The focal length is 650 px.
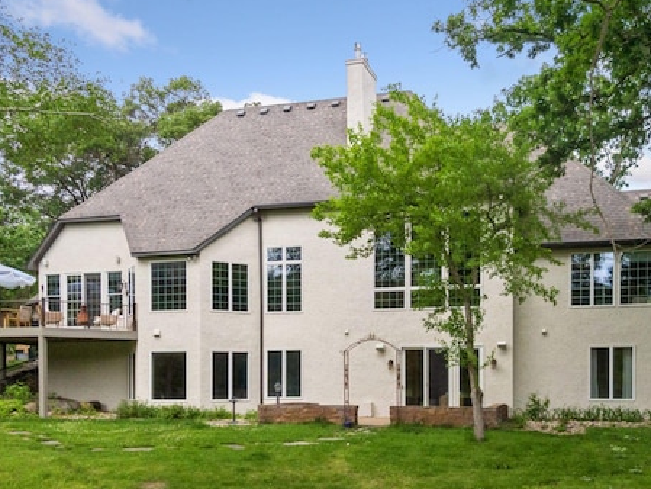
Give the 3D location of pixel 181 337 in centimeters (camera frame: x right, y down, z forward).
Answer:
(-382, 249, 1775)

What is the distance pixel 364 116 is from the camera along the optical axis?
1936cm

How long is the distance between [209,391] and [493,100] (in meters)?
10.4

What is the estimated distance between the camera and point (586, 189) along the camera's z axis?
55.0 feet

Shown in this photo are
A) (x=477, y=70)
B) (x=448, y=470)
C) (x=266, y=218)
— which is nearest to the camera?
(x=448, y=470)

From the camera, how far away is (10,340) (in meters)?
19.8

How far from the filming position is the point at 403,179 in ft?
38.7

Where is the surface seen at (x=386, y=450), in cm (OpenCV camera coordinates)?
(105, 353, 1103)

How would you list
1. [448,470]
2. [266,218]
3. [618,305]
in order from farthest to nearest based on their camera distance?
1. [266,218]
2. [618,305]
3. [448,470]

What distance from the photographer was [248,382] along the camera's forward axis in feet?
58.8

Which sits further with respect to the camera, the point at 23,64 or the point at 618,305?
the point at 618,305

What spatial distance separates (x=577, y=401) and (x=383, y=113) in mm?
8876

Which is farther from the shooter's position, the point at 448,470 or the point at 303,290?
the point at 303,290

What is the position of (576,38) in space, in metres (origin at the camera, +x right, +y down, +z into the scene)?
(3.79, -3.12, 9.56)

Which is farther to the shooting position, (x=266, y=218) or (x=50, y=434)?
(x=266, y=218)

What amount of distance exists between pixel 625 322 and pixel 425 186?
7.28 m

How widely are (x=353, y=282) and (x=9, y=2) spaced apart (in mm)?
10124

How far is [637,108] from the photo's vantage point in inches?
477

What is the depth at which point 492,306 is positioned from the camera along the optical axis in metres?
16.0

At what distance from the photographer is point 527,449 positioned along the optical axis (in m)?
11.0

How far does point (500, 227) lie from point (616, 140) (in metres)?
3.16

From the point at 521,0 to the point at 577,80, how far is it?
2046 mm

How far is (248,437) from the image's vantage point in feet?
41.4
